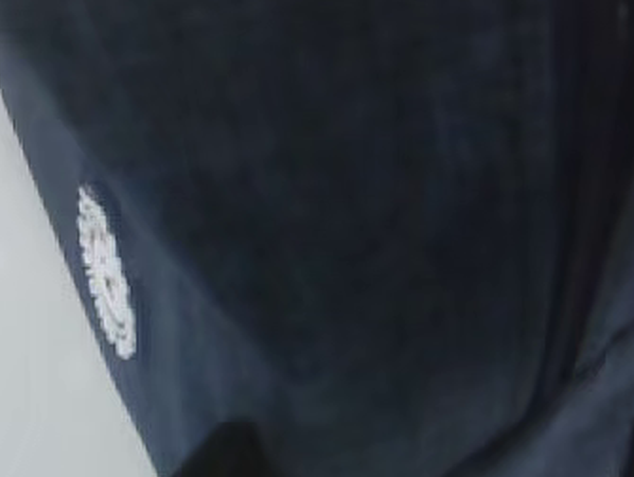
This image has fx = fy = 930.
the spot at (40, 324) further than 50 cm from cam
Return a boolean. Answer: False
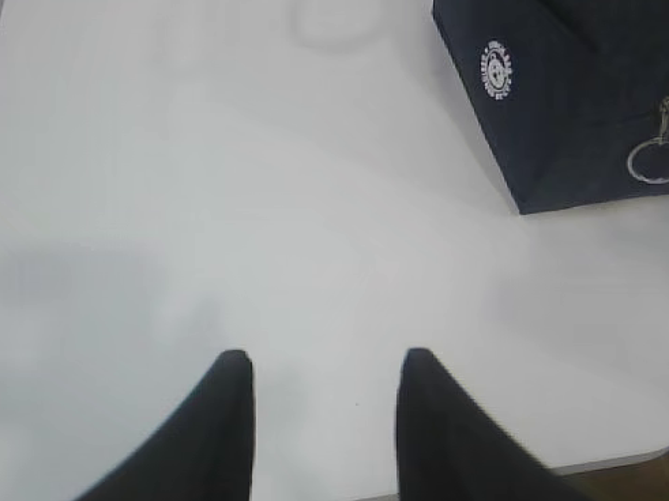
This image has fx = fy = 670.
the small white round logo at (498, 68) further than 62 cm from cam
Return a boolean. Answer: False
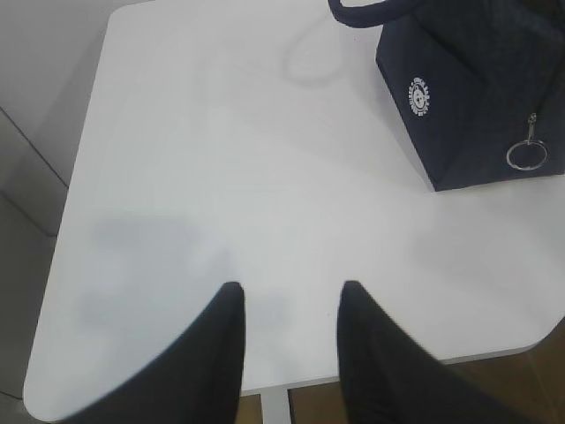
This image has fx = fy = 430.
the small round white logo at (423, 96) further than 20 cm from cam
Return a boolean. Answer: True
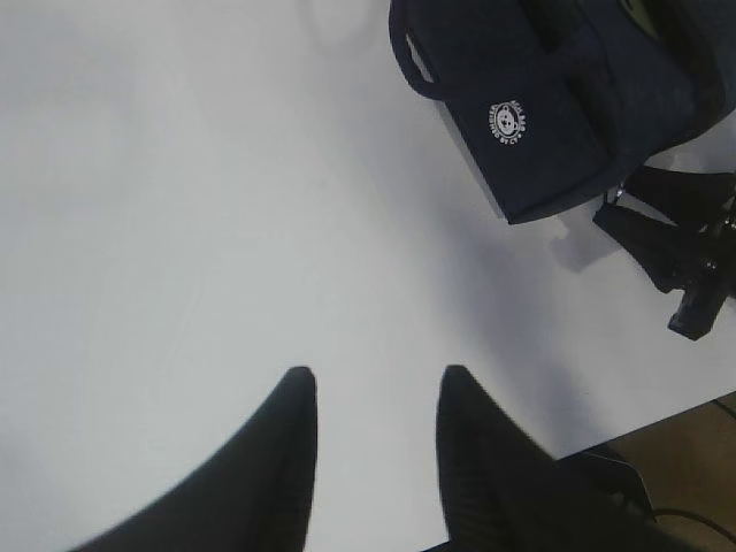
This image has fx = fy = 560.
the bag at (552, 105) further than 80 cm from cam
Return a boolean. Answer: False
